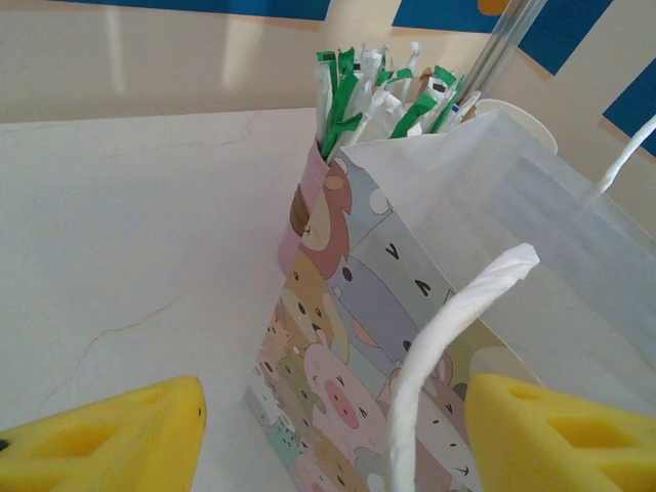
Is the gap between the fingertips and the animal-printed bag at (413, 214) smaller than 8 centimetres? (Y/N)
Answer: N.
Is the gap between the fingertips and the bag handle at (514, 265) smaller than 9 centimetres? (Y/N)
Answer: Y.
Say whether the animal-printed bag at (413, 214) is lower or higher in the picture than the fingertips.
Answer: Higher.
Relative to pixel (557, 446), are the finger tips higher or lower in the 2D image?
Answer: Higher.
